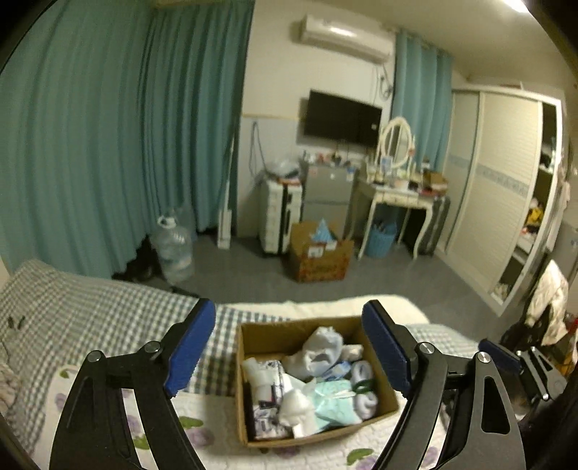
- Along the viewing direction, how far away is point x=413, y=169?
- approx. 2.01 meters
- From this vantage point, how far off is point x=464, y=273?
- approx. 1.80 meters
- I need the actual distance from point x=244, y=111 to point x=464, y=273, not the on-screen one.
- approx. 2.69 meters
